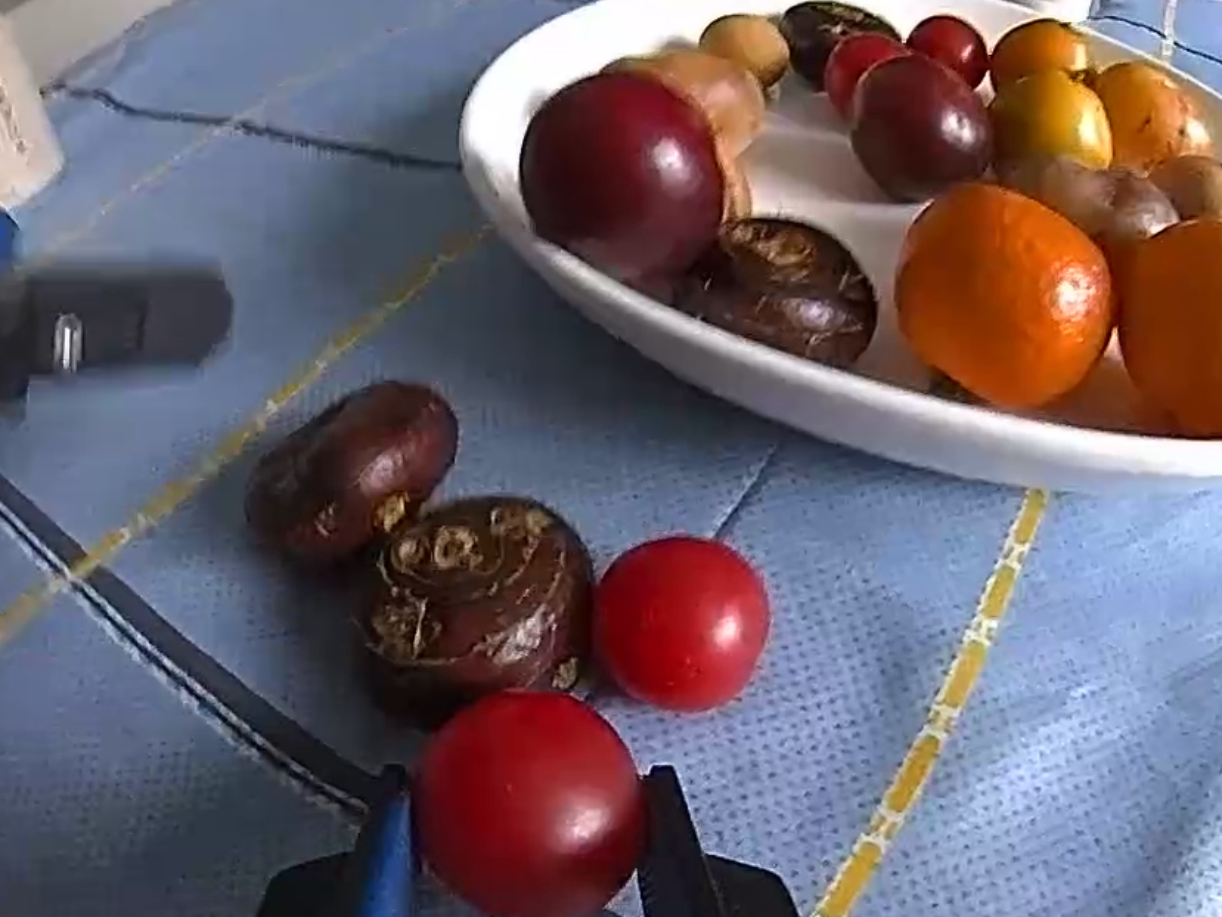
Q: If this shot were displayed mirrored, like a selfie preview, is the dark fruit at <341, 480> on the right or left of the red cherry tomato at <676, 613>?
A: right
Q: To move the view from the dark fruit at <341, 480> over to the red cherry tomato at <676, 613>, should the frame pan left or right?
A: right
